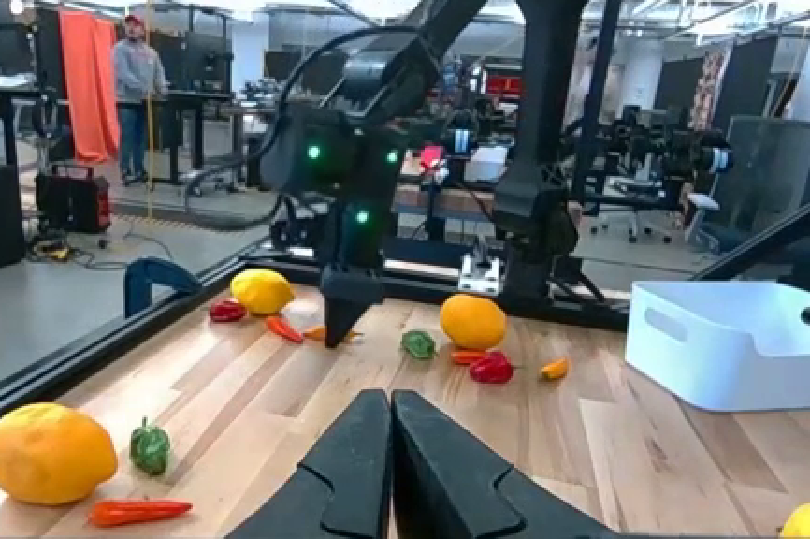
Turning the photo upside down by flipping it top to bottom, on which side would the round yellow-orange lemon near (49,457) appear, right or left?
left
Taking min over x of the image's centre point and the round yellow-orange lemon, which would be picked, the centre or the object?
the object
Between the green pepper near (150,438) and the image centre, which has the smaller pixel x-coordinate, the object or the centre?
the object
